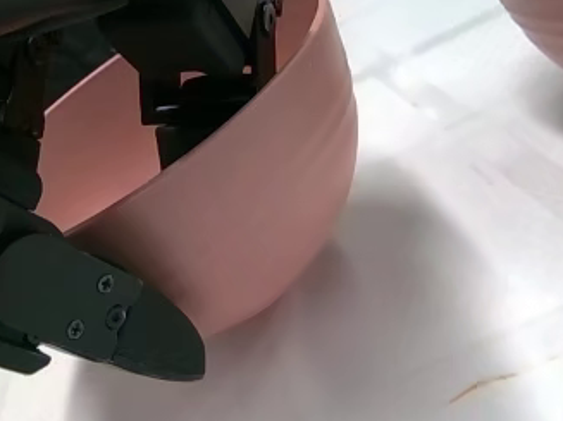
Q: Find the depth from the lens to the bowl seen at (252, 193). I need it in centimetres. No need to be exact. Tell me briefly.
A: I'd estimate 13 centimetres.
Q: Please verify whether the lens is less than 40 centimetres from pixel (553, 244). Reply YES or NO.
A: YES
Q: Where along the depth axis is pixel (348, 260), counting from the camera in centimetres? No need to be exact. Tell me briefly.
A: Pixel (348, 260) sits about 20 centimetres away.
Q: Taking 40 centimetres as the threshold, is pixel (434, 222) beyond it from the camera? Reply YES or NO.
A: NO
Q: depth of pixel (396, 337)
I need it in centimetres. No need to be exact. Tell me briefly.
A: Pixel (396, 337) sits about 17 centimetres away.
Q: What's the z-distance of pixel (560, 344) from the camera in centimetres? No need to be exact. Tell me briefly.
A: About 15 centimetres.
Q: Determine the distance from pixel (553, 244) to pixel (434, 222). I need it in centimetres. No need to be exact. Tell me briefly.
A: Close to 3 centimetres.
